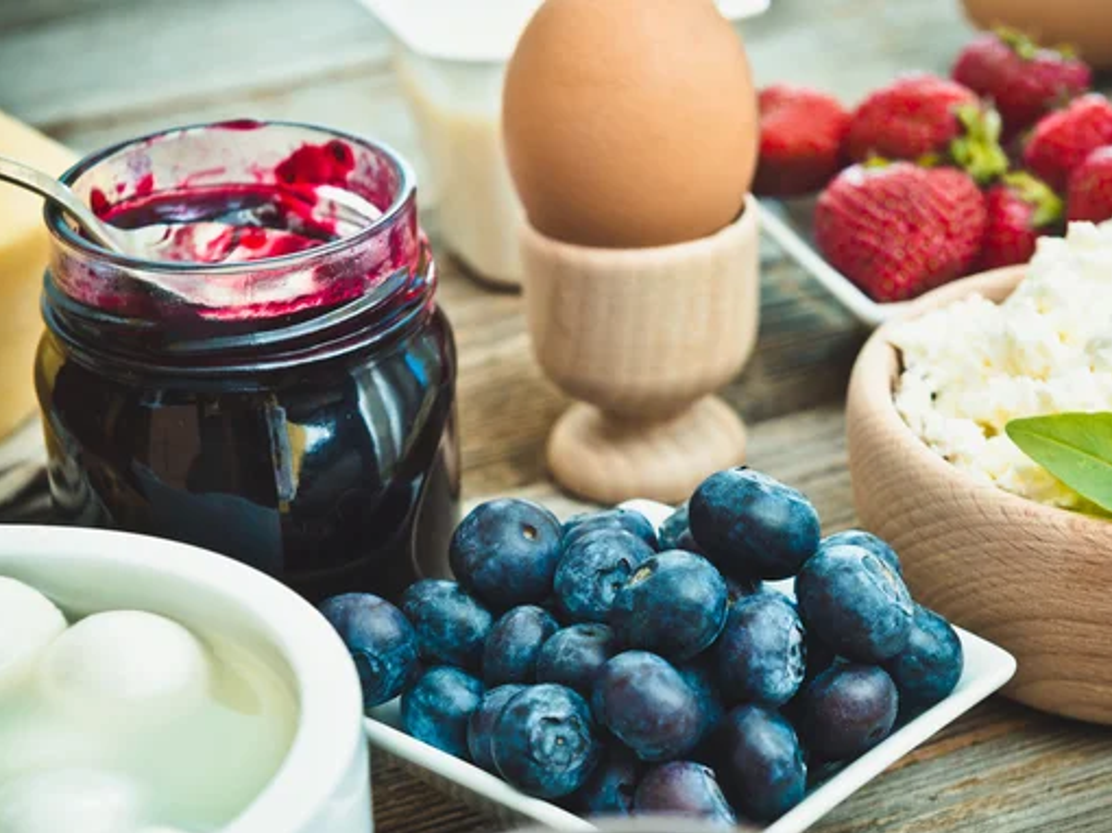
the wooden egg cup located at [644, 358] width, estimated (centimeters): 4.5
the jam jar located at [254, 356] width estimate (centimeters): 6.5
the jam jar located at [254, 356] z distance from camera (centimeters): 32.9
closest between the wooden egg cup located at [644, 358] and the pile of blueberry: pile of blueberry
